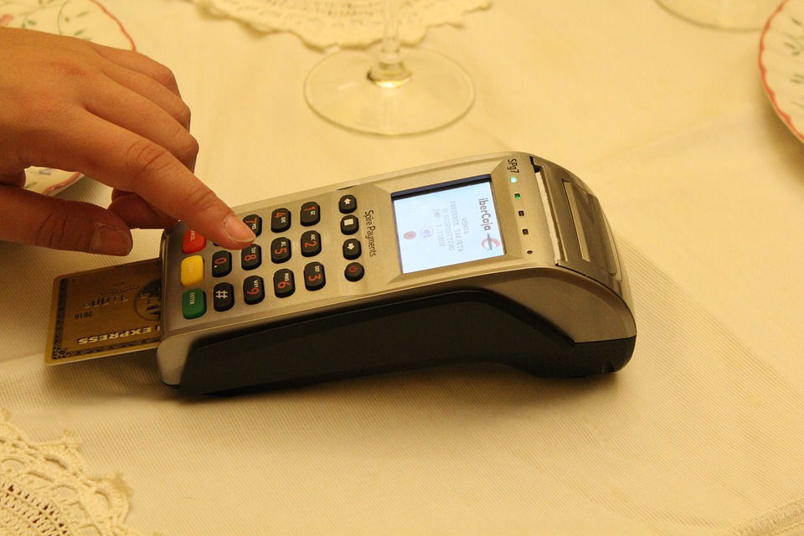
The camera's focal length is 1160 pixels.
depth of the card terminal keypad
Give it in cm.
Answer:
42.4 centimetres
Please tell me the depth of the spot at <149, 427> as seen from the camera. Give it in cm.
Answer:
41.0 centimetres
From where this photo was taken, how far away is the terminal black rubber base at <397, 347> (cm)?
Answer:
40.8 centimetres
which of the credit card payment terminal and the wine glass base at <389, 104> does the camera see from farther away
Answer:
the wine glass base
